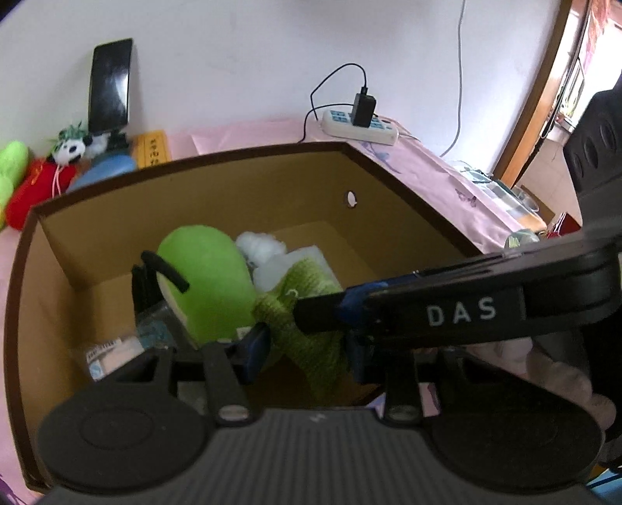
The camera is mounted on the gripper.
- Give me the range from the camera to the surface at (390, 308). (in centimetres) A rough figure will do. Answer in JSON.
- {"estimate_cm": 9}
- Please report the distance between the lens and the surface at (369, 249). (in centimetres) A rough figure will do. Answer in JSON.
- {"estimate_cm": 32}
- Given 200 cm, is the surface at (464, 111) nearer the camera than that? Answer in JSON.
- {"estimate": true}
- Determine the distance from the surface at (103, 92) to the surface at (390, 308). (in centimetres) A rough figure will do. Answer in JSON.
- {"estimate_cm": 50}
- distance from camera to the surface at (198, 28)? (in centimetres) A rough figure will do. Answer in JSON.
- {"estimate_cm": 35}
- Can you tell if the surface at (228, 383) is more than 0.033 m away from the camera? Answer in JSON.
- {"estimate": true}
